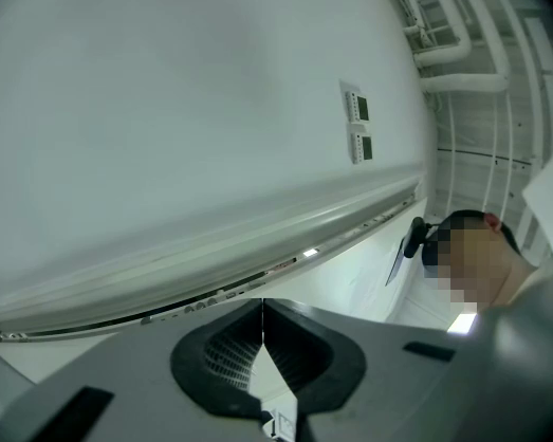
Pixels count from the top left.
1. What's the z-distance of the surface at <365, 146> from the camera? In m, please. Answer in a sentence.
The surface at <365, 146> is at a depth of 0.415 m.
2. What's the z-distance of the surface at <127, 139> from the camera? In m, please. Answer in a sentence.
The surface at <127, 139> is at a depth of 0.169 m.
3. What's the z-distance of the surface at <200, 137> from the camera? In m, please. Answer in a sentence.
The surface at <200, 137> is at a depth of 0.226 m.
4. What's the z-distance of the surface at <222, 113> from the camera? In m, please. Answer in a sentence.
The surface at <222, 113> is at a depth of 0.232 m.
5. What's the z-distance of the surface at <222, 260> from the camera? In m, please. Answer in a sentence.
The surface at <222, 260> is at a depth of 0.284 m.
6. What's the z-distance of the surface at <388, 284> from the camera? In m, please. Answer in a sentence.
The surface at <388, 284> is at a depth of 0.742 m.
